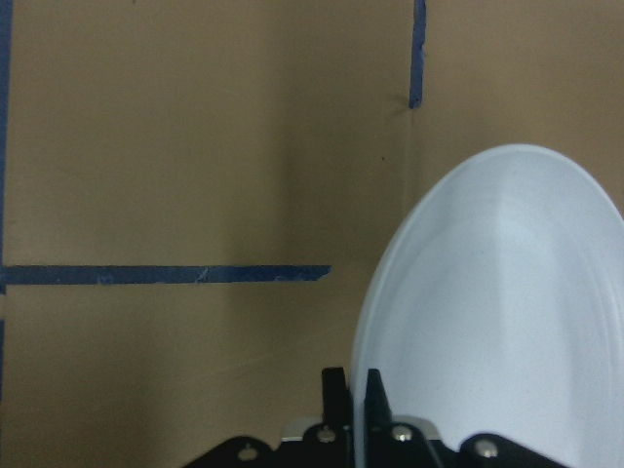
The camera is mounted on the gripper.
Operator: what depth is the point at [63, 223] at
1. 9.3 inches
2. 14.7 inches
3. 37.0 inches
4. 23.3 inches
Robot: 1
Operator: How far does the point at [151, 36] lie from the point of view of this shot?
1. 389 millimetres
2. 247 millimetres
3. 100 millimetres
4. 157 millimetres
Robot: 2
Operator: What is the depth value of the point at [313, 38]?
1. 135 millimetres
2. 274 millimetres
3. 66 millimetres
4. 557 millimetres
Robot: 2
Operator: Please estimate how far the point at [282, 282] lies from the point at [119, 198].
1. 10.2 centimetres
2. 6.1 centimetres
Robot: 1
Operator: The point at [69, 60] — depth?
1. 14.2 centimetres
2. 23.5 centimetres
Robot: 2
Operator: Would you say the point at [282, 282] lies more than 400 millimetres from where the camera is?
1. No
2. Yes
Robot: 1
